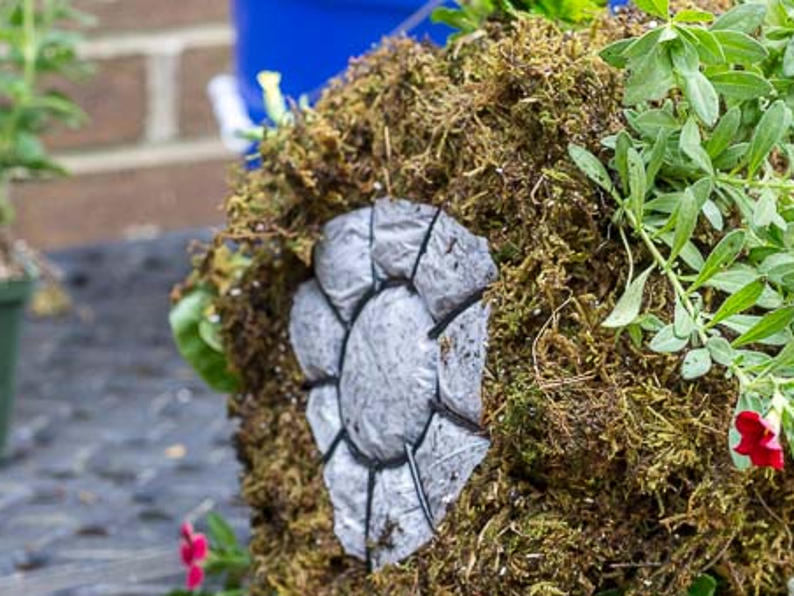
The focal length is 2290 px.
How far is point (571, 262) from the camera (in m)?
0.859
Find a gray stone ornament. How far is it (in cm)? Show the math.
Location: (394, 371)
Edges: (390, 561), (397, 203)
Apparent span = sqrt((397 - 390)^2 + (561 - 203)^2) = 358 px
True span: about 14.6 cm
Distance from the camera = focal length * true span / apparent span = 2290 * 14.6 / 358 = 93.4 cm
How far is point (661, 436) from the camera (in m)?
0.835
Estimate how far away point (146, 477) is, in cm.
129.8
